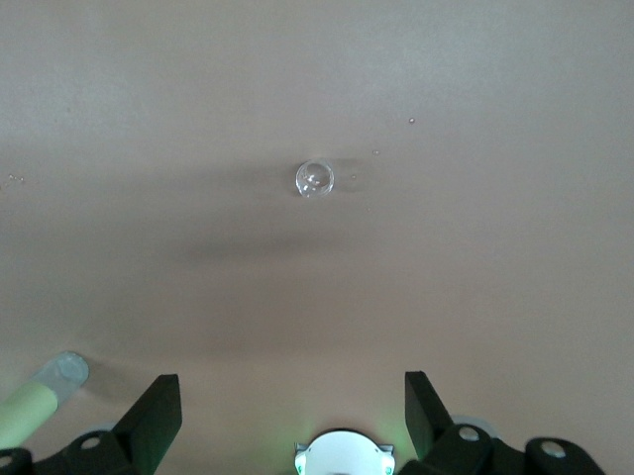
Query: Checking: how far is the point at (435, 86) from my camera right now (cm)?
Result: 51.8 centimetres.
Query: How much distance separates the camera from the point at (228, 241) (cm)?
Result: 61.7 centimetres.
Query: If I'm looking through this camera, how far away is the tall pale yellow-green bottle at (40, 396) (cm)?
Result: 62.2 centimetres.
